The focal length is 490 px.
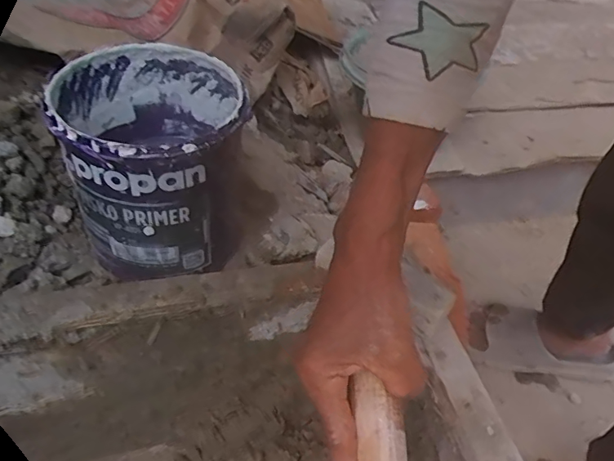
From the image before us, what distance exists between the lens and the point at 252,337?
1.837ft

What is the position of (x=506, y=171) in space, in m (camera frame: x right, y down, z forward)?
(0.407, -0.121, 1.007)

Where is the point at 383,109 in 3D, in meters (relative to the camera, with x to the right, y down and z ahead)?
(0.049, -0.077, 0.315)

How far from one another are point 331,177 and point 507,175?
36.9 centimetres

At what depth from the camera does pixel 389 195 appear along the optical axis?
0.310m

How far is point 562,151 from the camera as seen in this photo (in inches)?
41.65

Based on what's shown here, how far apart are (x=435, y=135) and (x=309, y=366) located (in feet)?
0.548

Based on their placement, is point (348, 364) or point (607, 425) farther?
point (607, 425)

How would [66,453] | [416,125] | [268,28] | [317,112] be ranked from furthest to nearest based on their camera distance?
1. [317,112]
2. [268,28]
3. [66,453]
4. [416,125]

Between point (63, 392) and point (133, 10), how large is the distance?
0.529 m

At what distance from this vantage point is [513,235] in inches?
42.77

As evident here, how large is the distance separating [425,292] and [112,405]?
39.5cm

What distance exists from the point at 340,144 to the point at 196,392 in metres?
0.627

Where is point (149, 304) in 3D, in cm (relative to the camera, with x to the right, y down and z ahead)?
(-15.8, 7.4, 49.6)

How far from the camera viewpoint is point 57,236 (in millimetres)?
562

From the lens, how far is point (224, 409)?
0.635 m

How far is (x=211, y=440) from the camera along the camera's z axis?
648mm

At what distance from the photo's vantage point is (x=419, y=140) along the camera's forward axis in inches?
12.24

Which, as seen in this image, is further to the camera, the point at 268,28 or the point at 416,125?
the point at 268,28

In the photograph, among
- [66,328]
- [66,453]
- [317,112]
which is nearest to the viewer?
[66,328]

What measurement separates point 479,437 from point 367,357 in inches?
7.10

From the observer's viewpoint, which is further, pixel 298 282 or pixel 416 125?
pixel 298 282

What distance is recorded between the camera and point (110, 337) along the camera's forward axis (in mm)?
493
